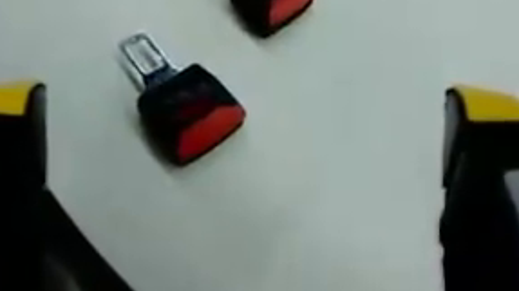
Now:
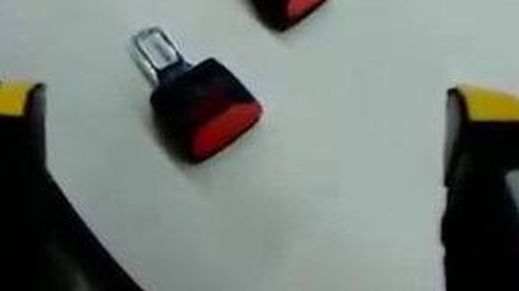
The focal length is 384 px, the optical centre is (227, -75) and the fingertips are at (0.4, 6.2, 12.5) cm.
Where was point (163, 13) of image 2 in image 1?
[149, 20]
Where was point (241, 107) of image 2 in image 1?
[225, 111]
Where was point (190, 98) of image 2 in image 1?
[176, 102]
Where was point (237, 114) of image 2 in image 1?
[222, 118]
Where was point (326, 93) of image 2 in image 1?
[308, 97]
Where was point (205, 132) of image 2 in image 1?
[190, 135]
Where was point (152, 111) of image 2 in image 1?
[139, 114]
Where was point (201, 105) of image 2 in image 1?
[187, 109]
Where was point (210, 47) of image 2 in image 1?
[195, 54]
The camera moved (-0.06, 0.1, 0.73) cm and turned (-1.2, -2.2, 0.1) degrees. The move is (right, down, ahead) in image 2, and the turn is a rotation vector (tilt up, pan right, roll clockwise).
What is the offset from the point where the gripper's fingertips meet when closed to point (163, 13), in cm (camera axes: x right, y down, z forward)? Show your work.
Match in image 1: (149, 20)
Lens distortion: small
Corrected for the turn = (149, 20) rotated by (1.2, 2.2, -0.1) degrees = (165, 11)
Shift in x = 165 - 163 = 2 px, too small to triangulate
Estimated depth ~ 25.8 cm
Right of the camera ~ -4.4 cm
Down from the camera ~ 6.1 cm
Offset = (right, down, depth) - fingertips = (-4.4, 6.1, 25.8) - (0.4, 6.2, 12.5) = (-4.8, -0.1, 13.3) cm
If I closed now, would that point be between the fingertips? no
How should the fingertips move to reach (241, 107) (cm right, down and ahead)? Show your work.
Match in image 1: (225, 111)
Lens distortion: too large to triangulate
Estimated depth ~ 19.1 cm
Right of the camera ~ 0.8 cm
Down from the camera ~ 9.9 cm
Offset = (right, down, depth) - fingertips = (0.8, 9.9, 19.1) - (0.4, 6.2, 12.5) = (0.4, 3.7, 6.6) cm
If I closed now, would that point be between the fingertips? no
